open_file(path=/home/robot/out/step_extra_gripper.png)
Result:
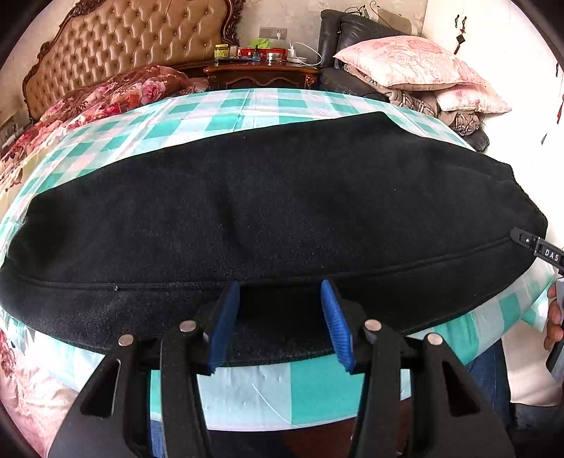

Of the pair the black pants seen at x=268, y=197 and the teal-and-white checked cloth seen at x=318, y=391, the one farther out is the black pants.
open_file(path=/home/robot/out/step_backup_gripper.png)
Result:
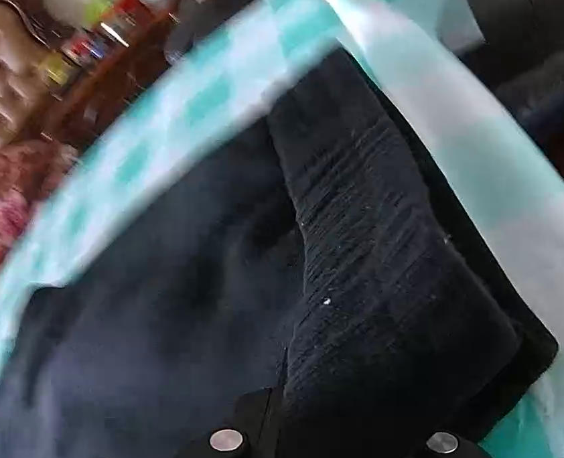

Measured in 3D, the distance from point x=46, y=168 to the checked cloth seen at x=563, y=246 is 1405 mm.
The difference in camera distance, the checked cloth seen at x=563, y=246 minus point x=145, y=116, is -337 mm.
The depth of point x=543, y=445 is 103 mm.
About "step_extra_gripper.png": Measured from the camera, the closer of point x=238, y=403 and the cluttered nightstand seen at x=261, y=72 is point x=238, y=403.
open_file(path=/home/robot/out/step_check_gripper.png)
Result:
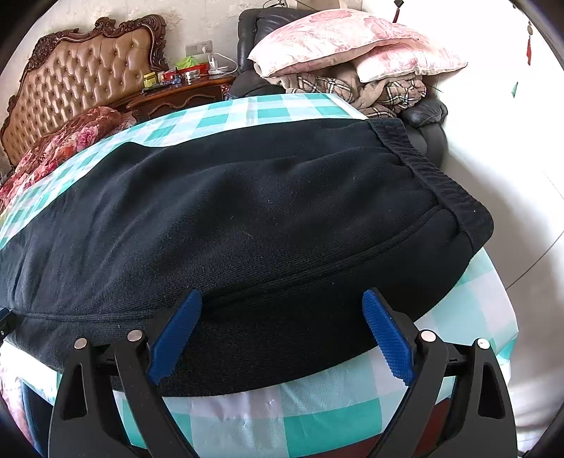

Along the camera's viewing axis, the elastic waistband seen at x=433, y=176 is 154 mm out.
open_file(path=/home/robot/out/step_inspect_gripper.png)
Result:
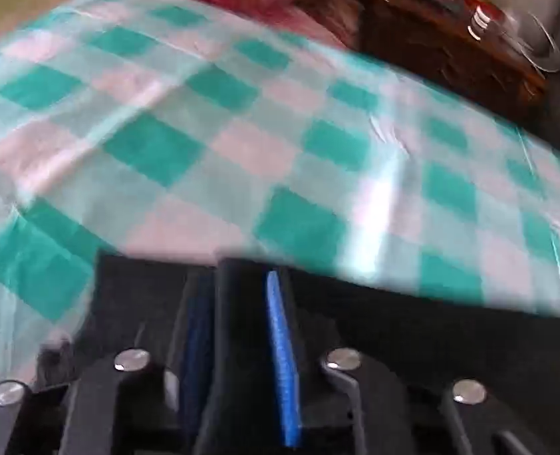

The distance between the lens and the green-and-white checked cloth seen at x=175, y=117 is 308 mm.
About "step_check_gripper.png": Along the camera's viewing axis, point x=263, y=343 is 105 mm out.
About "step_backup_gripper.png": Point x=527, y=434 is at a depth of 108 mm.
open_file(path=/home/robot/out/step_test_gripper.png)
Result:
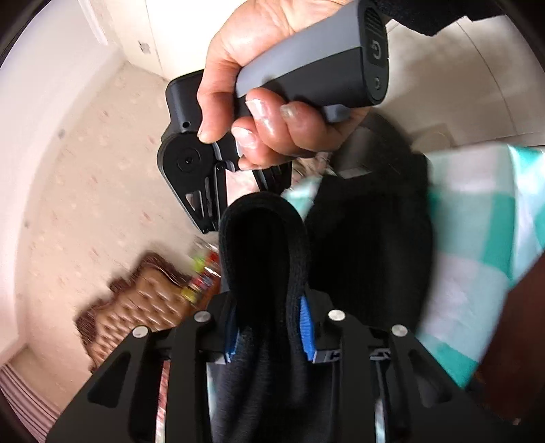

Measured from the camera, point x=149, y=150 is 1398 mm away.
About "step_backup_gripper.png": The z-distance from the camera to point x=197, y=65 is 442 mm.
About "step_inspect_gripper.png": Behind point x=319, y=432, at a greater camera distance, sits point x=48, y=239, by 133 mm.
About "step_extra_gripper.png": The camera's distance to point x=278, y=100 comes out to 388 mm.
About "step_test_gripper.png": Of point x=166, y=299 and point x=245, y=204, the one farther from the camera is point x=166, y=299.
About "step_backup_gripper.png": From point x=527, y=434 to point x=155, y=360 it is 176 mm.
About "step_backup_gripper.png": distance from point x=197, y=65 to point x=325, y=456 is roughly 451 mm
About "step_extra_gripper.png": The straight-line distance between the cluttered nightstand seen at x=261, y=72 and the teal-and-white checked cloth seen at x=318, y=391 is 1152 mm.
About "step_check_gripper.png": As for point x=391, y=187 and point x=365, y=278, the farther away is point x=391, y=187.
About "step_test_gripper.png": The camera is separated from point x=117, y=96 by 1242 mm.
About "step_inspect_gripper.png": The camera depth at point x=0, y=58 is 291 mm.
